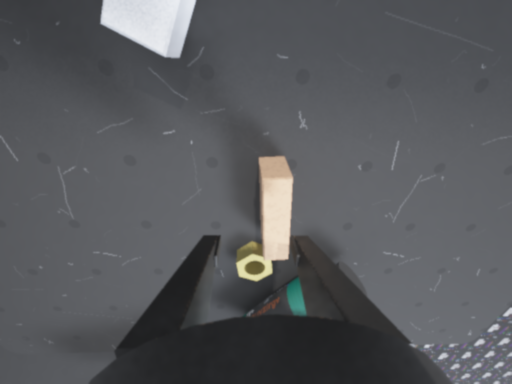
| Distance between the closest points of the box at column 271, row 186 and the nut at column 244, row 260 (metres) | 0.012 |
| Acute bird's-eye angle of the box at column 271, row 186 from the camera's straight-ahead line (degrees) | 2 |
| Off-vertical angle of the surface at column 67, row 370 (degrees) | 90 |
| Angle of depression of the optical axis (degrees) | 59 |
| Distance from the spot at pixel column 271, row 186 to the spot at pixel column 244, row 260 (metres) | 0.075 |
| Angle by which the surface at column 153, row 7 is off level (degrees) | 0 |
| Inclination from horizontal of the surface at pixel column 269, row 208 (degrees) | 1 |
